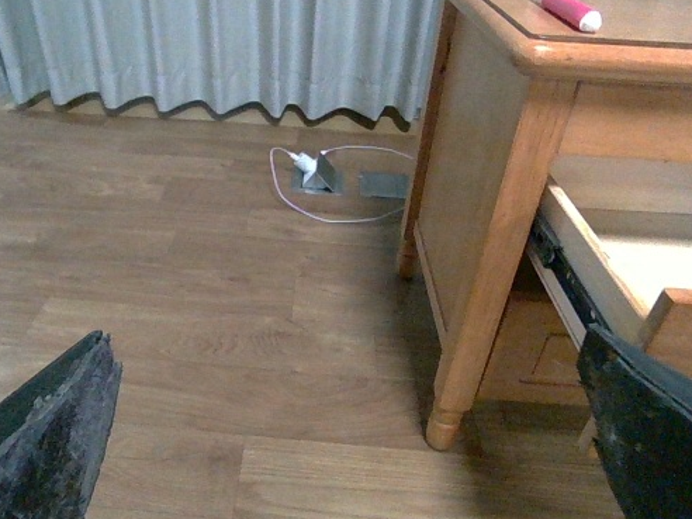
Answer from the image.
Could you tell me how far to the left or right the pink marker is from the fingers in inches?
8.3 to the right
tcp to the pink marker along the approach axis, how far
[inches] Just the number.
14.2
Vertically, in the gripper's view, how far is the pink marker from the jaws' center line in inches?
0.2 up
